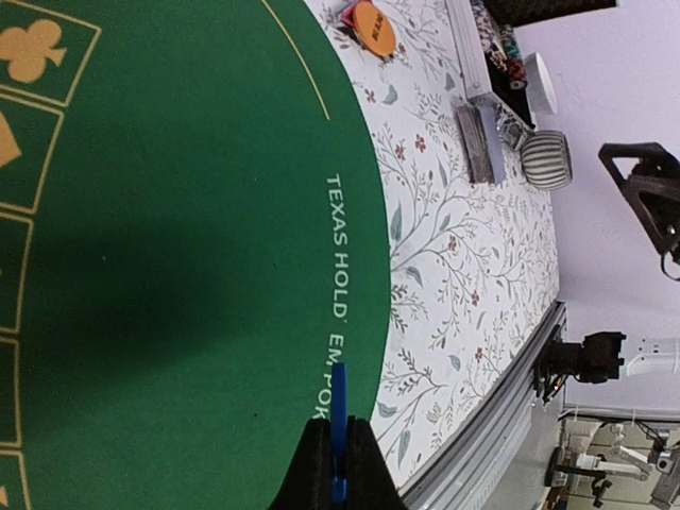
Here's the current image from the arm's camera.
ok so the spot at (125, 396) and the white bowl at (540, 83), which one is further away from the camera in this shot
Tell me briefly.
Looks like the white bowl at (540, 83).
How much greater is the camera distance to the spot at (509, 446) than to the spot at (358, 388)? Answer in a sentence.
It's 21.9 cm farther away.
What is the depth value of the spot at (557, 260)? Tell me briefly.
Estimated at 69.1 cm.
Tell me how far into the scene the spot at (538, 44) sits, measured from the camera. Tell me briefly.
Looks like 67.2 cm.
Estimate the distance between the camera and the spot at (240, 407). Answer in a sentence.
I'd say 16.1 cm.
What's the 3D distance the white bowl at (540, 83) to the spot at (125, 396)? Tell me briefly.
Around 64.9 cm, point to point.
